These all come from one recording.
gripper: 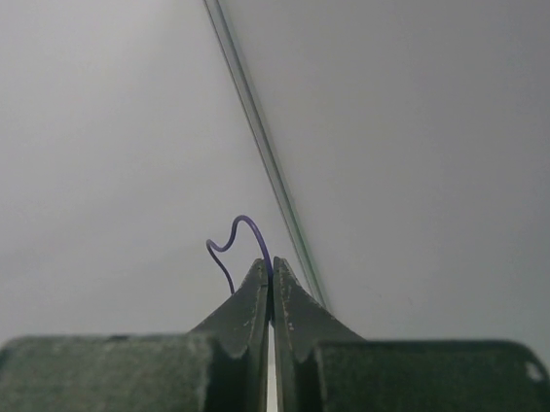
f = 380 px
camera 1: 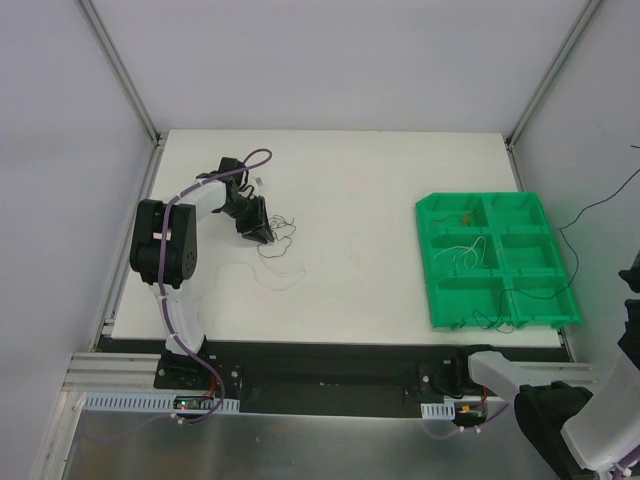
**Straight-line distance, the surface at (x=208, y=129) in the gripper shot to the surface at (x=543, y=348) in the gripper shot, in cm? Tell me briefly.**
65.0 centimeters or so.

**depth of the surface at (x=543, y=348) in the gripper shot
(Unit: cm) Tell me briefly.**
It's about 34.2 centimeters away.

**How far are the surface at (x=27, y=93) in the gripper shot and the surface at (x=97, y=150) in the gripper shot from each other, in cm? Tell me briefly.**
Somewhere around 14.2 centimeters.

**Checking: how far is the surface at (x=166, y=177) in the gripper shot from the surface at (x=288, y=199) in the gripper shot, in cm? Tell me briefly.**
Roughly 26.8 centimeters in a straight line.

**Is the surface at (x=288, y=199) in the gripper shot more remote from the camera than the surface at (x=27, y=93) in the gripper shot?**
yes

